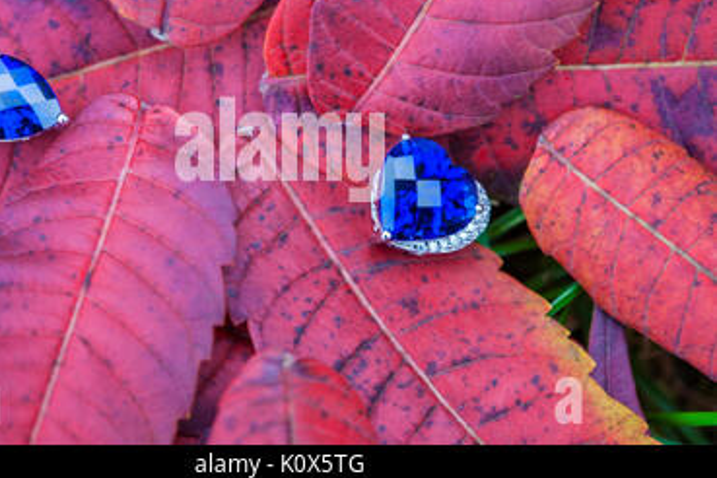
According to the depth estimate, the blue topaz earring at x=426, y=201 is 107 mm from the camera.
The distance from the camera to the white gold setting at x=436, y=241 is 109 mm.
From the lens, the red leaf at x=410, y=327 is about 108 mm away.
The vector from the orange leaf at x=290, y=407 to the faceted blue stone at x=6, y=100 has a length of 42 mm.
